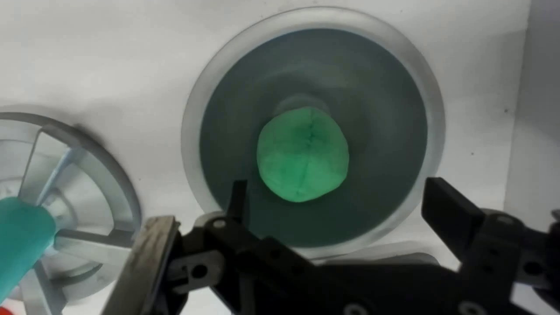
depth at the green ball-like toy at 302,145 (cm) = 18
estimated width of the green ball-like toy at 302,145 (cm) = 5
